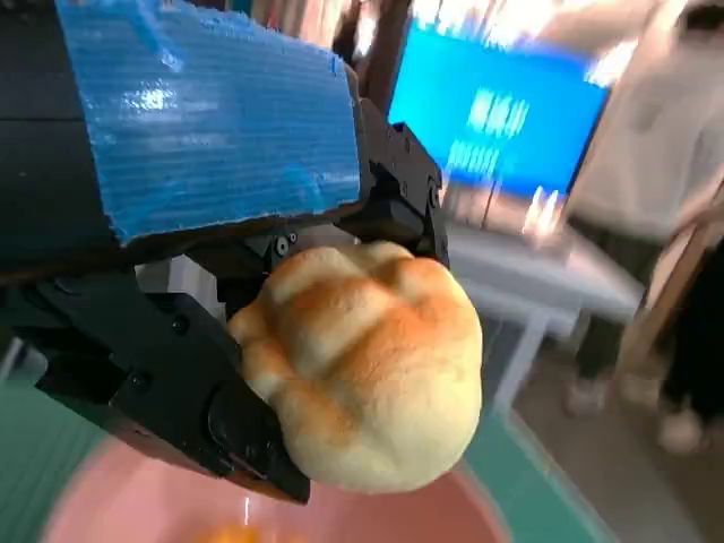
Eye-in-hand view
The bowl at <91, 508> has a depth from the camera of 17.0 centimeters.
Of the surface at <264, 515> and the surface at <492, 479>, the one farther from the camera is the surface at <492, 479>.
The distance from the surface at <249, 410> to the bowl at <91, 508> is 13.1 centimeters.
